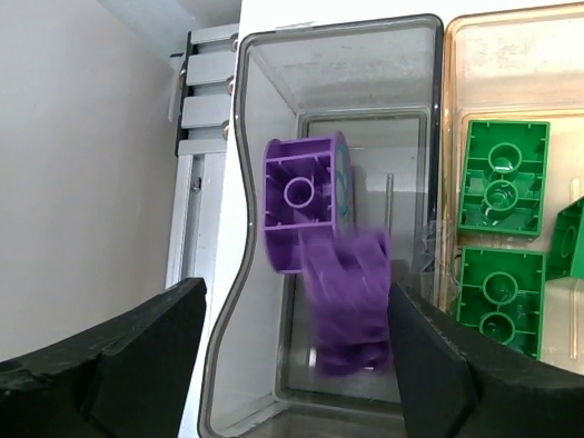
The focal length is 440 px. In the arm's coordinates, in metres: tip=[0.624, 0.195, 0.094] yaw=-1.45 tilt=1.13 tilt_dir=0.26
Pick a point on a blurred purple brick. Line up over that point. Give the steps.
Blurred purple brick: at (346, 302)
Going straight down, the gripper lands at: (313, 301)
Error right in the image ~ 0.013 m
Error up in the image ~ -0.001 m
Image right, in the arm's axes = (cos(yaw), sin(yaw)) = (cos(-1.45), sin(-1.45)) = (0.121, -0.993)
Image up, in the arm's axes = (-sin(yaw), cos(yaw)) = (0.993, 0.121)
Move = error right * image right + error up * image up = 0.013 * (0.121, -0.993) + (-0.001) * (0.993, 0.121) = (0.001, -0.013) m
Goal = tip + move = (0.624, 0.195) + (0.001, -0.013) = (0.625, 0.182) m
Distance to move = sqrt(0.001**2 + (-0.013)**2) = 0.013 m
Lined up before moving (within 0.02 m)? 0.013 < 0.02, so yes
